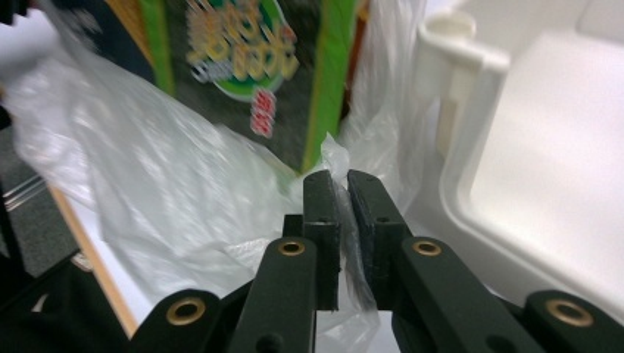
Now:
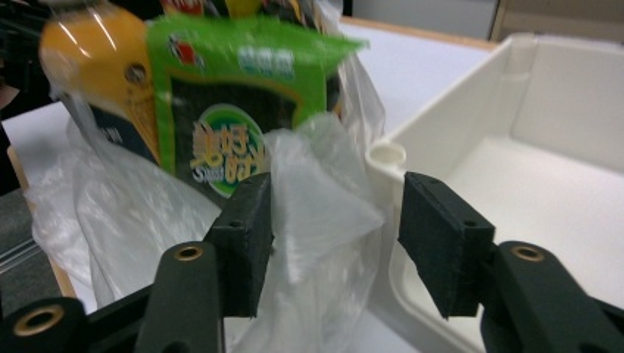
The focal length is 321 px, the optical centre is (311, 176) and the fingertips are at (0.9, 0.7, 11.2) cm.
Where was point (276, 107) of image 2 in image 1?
out of view
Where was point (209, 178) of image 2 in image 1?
[214, 76]
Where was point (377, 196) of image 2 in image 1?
[423, 83]
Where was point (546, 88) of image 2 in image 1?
out of view
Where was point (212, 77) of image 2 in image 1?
out of view
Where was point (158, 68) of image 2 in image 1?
out of view
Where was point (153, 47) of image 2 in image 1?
out of view
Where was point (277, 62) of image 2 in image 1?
out of view
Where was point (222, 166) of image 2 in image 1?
[229, 59]
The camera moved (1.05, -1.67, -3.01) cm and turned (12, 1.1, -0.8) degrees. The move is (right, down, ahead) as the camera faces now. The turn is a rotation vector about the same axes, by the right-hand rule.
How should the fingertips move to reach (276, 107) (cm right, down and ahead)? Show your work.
Match in image 1: out of view, so can't triangulate
Depth ≈ 14.5 cm
Right of the camera = (x − centre x) × depth ÷ focal length = (276 − 311) × 14.5 ÷ 321 = -1.6 cm
Down from the camera = (y − centre y) × depth ÷ focal length = (107 − 176) × 14.5 ÷ 321 = -3.1 cm
From the fingertips = (right, down, depth) − fingertips = (-1.6, -3.1, 14.5) − (0.9, 0.7, 11.2) = (-2.5, -3.8, 3.3) cm
If I closed now, would that point be between the fingertips? no
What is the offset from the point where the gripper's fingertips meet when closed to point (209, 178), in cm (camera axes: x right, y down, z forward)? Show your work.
Match in image 1: (214, 76)
Lens distortion: small
Corrected for the turn = (214, 76) rotated by (-12, -1.1, 0.8) degrees = (212, 145)
Parallax in y = 145 − 178 = -33 px
Pixels from centre = 145 − 176 = -31 px
Depth = (focal length × move down − pixels from centre × move ahead) ÷ parallax = (321 × (-1.67) − (-31) × (-3.01)) ÷ (-33) = (-536.07 − 93.31) ÷ (-33) = -629.38 ÷ (-33) = 19.1 cm
Right of the camera = (x − centre x) × depth ÷ focal length = (209 − 311) × 19.1 ÷ 321 = -6.1 cm
Down from the camera = (y − centre y) × depth ÷ focal length = (178 − 176) × 19.1 ÷ 321 = 0.1 cm
From the fingertips = (right, down, depth) − fingertips = (-6.1, 0.1, 19.1) − (0.9, 0.7, 11.2) = (-7.0, -0.6, 7.9) cm
If I closed now, would that point be between the fingertips? no
